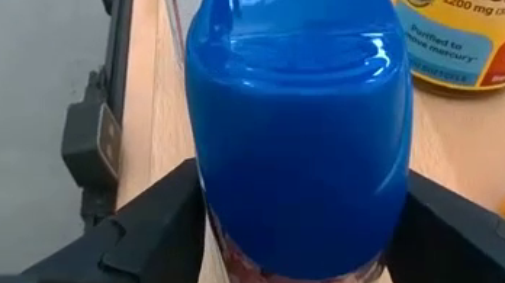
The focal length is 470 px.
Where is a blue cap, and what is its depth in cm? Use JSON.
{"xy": [301, 87], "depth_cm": 6.7}
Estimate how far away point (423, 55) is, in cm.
19.3
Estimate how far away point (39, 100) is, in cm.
140.8
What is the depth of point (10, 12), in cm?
168.8
